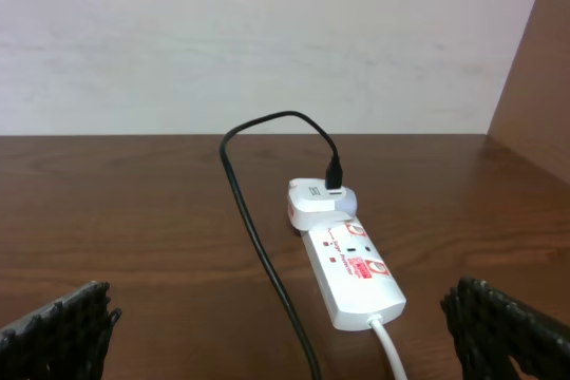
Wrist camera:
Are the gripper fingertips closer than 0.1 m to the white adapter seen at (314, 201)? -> no
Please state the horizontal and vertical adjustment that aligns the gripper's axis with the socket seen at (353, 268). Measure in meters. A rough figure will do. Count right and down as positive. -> [0.07, 0.12]
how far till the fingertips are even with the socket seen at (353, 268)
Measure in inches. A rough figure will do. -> 7
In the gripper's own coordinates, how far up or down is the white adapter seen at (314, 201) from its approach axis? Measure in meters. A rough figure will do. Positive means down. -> 0.08
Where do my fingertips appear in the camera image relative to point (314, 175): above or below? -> below
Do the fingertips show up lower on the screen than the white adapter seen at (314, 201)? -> yes
